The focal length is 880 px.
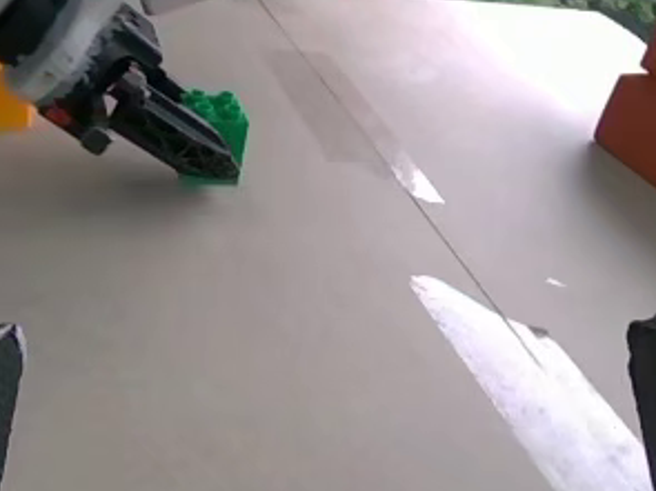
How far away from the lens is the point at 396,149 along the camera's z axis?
54.1 cm

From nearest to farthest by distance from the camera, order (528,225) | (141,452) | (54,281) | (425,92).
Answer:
(141,452)
(54,281)
(528,225)
(425,92)

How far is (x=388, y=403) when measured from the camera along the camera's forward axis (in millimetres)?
344

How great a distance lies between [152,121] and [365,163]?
0.148m

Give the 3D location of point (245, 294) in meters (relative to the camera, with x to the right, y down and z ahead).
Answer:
(-0.036, 0.021, 0.377)

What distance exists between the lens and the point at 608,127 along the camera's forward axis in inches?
24.53

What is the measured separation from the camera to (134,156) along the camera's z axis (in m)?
0.453

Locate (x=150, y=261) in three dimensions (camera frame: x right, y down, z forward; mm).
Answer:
(-79, 7, 382)

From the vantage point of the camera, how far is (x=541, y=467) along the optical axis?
1.114 ft

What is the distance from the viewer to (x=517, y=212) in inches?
20.16

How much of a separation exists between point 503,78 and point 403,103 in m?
0.128

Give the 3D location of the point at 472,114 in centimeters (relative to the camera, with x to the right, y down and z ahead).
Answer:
(9.9, -9.1, 62.2)

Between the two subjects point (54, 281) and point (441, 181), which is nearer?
point (54, 281)

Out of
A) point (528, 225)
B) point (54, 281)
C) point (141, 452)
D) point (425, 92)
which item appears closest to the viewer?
point (141, 452)

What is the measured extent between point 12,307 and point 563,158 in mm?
388

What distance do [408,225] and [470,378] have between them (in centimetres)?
11.4

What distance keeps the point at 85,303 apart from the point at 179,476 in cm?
9.4

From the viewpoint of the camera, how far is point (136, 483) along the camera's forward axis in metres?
0.283

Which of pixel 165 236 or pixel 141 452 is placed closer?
pixel 141 452

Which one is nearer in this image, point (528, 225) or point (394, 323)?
point (394, 323)

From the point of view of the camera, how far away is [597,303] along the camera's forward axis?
45.5cm

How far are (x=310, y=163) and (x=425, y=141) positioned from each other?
107 mm

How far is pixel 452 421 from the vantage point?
346 mm
